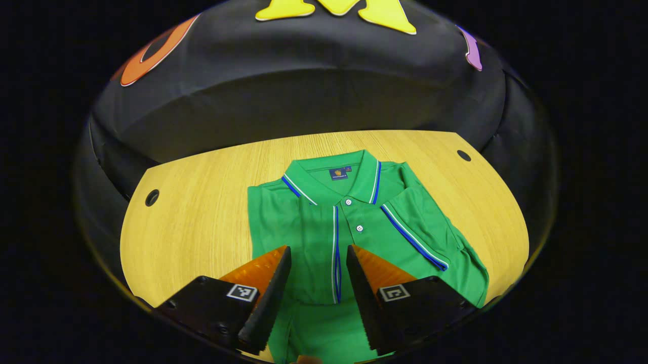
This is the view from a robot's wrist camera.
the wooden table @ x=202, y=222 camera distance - 20.4 centimeters
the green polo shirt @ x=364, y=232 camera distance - 19.7 centimeters
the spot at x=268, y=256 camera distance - 12.4 centimeters
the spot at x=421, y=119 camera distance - 34.8 centimeters
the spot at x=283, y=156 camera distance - 31.4 centimeters
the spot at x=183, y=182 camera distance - 26.0 centimeters
